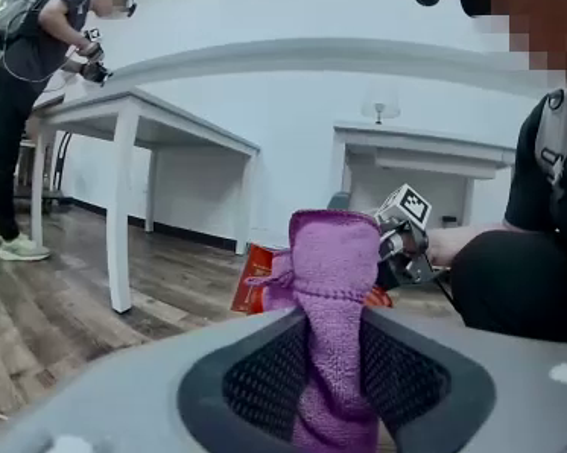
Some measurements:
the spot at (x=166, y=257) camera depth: 1.4m.
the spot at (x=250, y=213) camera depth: 1.6m.
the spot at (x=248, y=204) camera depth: 1.6m.
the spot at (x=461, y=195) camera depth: 1.1m.
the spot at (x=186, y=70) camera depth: 1.7m.
